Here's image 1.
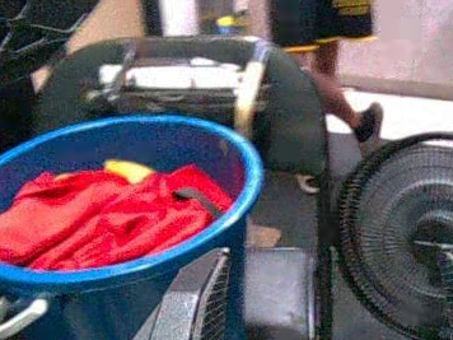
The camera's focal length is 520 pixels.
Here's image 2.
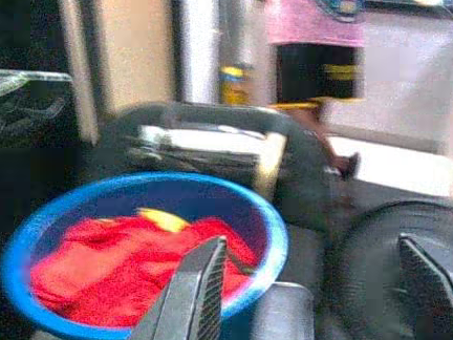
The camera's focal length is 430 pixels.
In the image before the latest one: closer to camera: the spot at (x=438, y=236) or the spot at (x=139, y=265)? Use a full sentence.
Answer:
Of the spot at (x=139, y=265) and the spot at (x=438, y=236), the one nearer the lens is the spot at (x=139, y=265).
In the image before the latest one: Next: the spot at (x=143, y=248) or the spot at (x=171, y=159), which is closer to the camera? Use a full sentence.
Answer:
Of the spot at (x=143, y=248) and the spot at (x=171, y=159), the one in front from the camera's view is the spot at (x=143, y=248).
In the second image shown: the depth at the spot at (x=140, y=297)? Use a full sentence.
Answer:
The distance from the camera to the spot at (x=140, y=297) is 500mm.
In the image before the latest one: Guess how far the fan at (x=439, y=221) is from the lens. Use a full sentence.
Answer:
From where the picture was taken, the fan at (x=439, y=221) is about 739mm away.
